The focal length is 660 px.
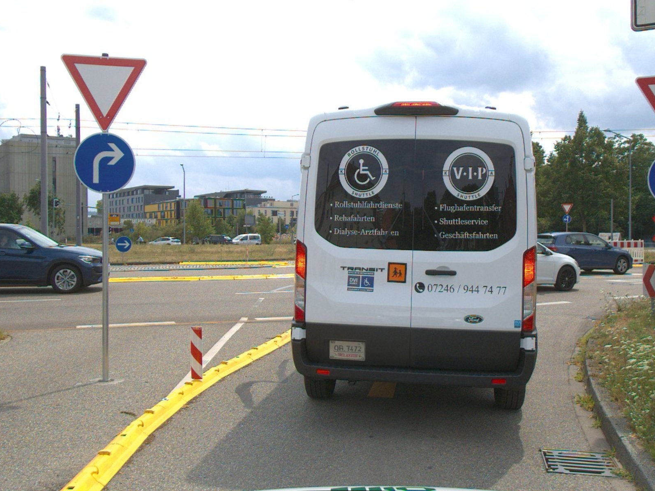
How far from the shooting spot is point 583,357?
7.79m

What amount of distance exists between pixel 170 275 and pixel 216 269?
9.25 ft

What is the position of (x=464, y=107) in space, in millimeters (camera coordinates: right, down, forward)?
(1051, -1012, 5056)

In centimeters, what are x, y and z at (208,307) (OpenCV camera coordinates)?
(-238, 118, 1338)

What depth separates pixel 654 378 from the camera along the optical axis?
561 cm

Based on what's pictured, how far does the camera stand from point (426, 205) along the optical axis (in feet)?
16.6

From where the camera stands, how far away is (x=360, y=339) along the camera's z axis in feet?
17.1

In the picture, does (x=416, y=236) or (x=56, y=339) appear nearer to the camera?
(x=416, y=236)

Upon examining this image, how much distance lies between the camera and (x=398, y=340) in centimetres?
507

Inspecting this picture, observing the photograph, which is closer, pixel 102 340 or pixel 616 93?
pixel 616 93

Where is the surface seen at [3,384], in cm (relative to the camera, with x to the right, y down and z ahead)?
(-318, 130, 662)

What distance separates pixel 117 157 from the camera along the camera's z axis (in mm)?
6836

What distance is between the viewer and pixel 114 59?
6.83m

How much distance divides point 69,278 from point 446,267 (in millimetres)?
12768

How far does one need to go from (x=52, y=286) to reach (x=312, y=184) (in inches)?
478

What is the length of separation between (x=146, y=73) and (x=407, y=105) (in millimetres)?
3099

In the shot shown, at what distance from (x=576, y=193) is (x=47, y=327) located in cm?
5800

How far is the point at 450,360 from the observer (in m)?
4.96

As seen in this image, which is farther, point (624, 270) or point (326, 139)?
point (624, 270)

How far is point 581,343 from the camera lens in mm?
9228

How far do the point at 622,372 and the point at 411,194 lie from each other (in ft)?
9.58

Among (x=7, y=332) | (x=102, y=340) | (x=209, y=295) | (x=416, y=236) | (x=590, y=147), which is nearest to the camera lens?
(x=416, y=236)

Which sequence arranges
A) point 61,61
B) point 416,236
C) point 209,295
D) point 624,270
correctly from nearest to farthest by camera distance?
1. point 416,236
2. point 61,61
3. point 209,295
4. point 624,270
